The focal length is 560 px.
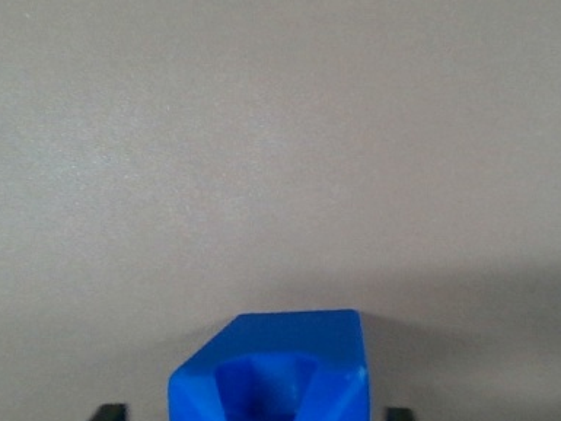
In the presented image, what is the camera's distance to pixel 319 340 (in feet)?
0.49

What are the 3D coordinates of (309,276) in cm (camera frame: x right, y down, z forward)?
(1.1, 2.4, 20.3)

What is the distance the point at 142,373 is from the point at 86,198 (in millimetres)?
69

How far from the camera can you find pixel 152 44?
0.21 meters

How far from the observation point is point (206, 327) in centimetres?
20.7

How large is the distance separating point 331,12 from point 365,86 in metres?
0.03

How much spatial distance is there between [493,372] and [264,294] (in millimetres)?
86

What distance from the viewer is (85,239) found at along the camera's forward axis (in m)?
0.21

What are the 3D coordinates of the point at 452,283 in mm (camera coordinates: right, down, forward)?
(61, 26, 198)

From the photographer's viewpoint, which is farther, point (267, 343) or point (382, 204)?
point (382, 204)

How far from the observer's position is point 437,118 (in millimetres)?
199

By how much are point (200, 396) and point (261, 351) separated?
1.9cm

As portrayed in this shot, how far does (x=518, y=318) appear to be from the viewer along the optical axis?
0.20 m

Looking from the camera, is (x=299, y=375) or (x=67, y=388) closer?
(x=299, y=375)

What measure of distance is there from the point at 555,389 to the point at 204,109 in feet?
0.53

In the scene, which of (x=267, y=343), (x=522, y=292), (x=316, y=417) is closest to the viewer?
(x=316, y=417)

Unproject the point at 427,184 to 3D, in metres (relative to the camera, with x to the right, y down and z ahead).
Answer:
(0.053, -0.009, 0.199)

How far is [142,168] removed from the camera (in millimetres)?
211

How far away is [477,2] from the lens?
199 millimetres

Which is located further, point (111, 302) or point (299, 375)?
point (111, 302)

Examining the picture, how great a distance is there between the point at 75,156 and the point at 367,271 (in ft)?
0.39

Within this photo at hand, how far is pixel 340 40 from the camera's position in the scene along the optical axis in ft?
0.67

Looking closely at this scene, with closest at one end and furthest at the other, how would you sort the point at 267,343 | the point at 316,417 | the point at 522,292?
the point at 316,417, the point at 267,343, the point at 522,292
